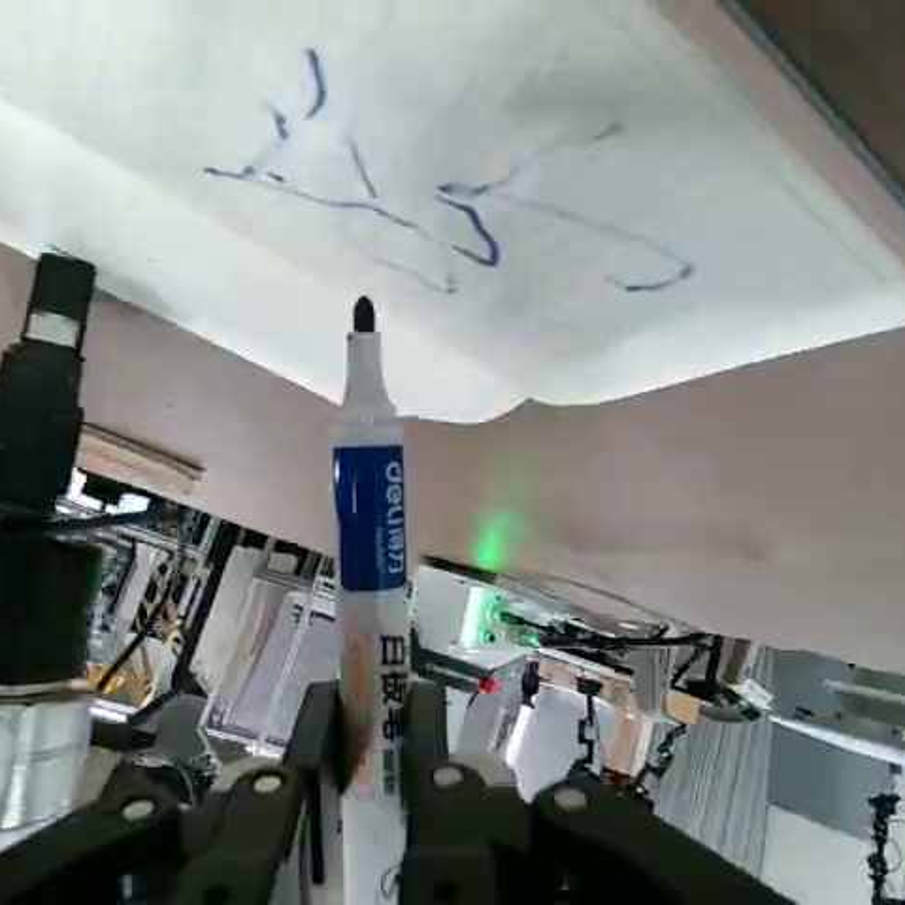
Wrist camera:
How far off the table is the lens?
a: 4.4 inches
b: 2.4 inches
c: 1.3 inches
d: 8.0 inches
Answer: a
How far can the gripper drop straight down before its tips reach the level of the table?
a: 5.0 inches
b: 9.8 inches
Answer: a
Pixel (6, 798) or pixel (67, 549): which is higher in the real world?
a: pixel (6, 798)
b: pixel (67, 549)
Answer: a
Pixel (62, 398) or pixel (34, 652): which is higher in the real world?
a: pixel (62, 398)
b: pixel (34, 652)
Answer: b
